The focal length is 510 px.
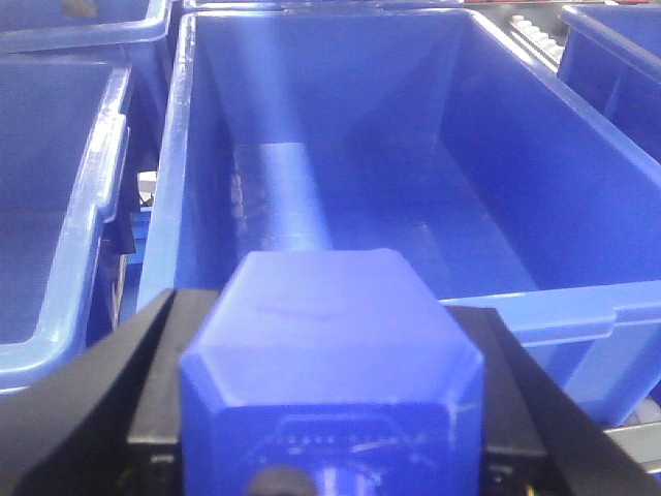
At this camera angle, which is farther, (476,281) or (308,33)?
(308,33)

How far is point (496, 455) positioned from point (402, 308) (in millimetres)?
25

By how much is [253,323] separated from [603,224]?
1.335 feet

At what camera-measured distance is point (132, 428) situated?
7.7 centimetres

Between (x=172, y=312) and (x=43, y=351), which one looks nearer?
(x=172, y=312)

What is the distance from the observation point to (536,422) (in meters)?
0.076

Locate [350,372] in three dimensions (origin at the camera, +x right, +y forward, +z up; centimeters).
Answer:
(0.4, 6.8, -2.0)

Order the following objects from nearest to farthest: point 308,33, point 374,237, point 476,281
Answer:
point 476,281, point 374,237, point 308,33

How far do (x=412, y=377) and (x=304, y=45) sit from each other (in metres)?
0.601

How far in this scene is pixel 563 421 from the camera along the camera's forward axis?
76 mm

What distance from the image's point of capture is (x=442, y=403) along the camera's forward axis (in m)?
0.063

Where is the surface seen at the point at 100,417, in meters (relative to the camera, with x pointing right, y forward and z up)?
(-0.030, 0.071, -0.027)

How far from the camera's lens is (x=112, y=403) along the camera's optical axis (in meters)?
0.075

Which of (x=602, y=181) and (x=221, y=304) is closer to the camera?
(x=221, y=304)

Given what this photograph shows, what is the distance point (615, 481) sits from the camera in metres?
0.062

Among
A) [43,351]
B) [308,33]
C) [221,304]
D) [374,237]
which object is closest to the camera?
[221,304]

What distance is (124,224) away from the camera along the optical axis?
1.526 ft

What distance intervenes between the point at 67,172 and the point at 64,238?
27.5 centimetres

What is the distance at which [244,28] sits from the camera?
1.955 feet

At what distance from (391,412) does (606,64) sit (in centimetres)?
64.2

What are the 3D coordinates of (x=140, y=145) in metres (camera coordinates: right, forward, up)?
(-0.191, 0.544, 0.085)

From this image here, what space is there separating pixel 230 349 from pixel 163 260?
21.8cm

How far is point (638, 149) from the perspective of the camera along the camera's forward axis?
38.8 centimetres
